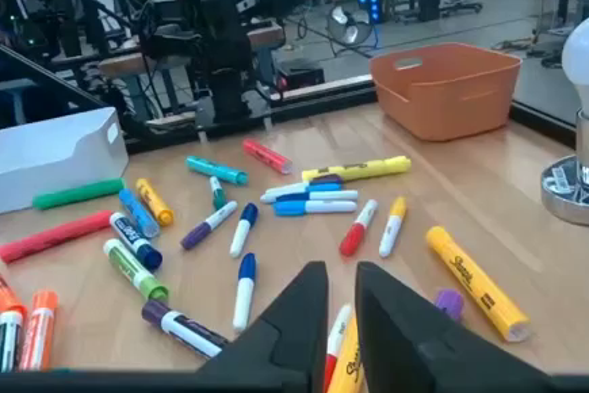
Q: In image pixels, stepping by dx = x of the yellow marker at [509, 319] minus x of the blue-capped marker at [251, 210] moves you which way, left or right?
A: right
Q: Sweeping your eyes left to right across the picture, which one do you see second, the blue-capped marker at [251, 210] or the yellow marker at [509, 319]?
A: the yellow marker
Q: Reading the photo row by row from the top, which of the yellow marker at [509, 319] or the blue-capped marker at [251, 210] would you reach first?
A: the blue-capped marker
